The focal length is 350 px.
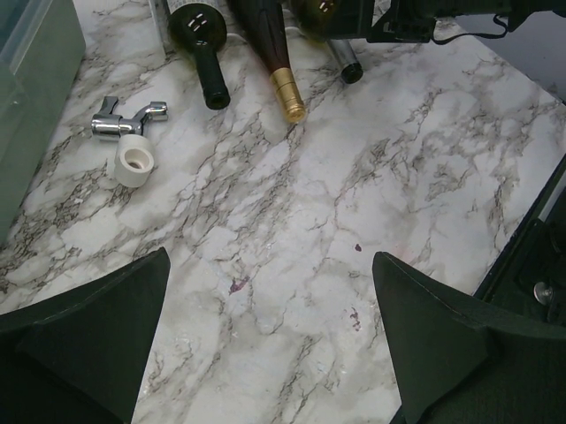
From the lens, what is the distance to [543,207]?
482 mm

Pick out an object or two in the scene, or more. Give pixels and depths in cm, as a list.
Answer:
- chrome stopper (124, 124): 39.5 cm
- dark green bottle (208, 75): 39.6 cm
- white cap (134, 161): 36.3 cm

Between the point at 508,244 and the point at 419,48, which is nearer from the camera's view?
the point at 508,244

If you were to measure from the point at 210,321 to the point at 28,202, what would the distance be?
0.235 m

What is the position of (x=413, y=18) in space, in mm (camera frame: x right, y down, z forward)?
(141, -218, 379)

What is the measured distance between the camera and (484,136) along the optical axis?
513mm

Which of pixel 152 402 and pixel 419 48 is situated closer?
pixel 152 402

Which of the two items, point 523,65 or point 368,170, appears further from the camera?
point 523,65

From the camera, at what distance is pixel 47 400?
75 millimetres

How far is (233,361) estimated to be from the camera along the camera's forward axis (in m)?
0.345

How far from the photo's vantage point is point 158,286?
13.8cm

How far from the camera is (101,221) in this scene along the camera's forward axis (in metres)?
0.375

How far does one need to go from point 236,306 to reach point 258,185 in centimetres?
14.5

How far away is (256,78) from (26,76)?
0.267 meters

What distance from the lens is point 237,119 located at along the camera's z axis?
0.451 meters

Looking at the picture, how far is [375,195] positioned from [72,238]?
35.3cm

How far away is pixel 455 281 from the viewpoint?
417 mm

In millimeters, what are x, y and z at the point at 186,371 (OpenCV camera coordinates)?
(-97, 151, 335)
